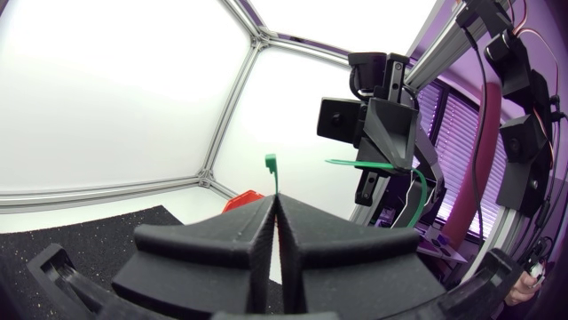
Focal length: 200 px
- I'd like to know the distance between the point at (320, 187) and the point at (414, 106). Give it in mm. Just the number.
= 610
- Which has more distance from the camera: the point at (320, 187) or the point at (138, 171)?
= point at (320, 187)
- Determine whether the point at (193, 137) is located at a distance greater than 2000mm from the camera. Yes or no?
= no
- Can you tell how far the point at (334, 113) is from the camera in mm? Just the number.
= 211
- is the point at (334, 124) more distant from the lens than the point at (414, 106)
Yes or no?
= no
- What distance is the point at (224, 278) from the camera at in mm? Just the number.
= 35
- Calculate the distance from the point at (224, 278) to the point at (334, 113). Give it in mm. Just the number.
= 202
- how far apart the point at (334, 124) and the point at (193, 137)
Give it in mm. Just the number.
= 720
